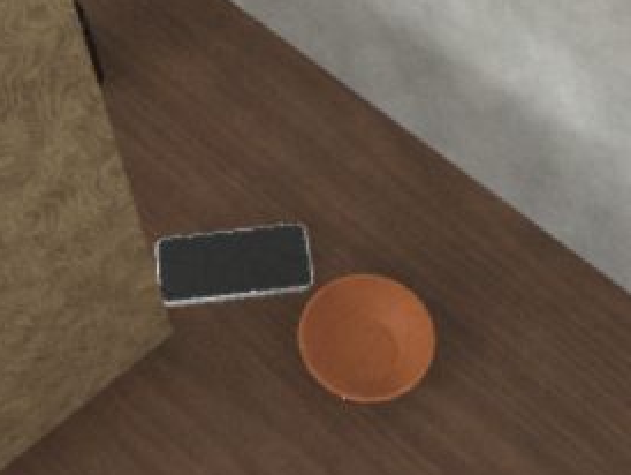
Estimate depth: the phone near (233, 264). Roughly is fine. Spell it out.
=> Eight hundred twelve millimetres
What depth does the camera see the point at (252, 229) at? Roughly is fine. Spell it out.
=> Eight hundred thirty millimetres
distance camera the bowl near (367, 337)
Roughly is fine. Spell it out.
=> Seven hundred eighty-seven millimetres
What depth would a depth sensor at the camera report for the point at (3, 404)? Roughly is fine. Spell it out.
=> Six hundred forty-nine millimetres
The point at (397, 296) is how far from the camera? Roughly is fine. Spell it out.
=> Seven hundred eighty-three millimetres
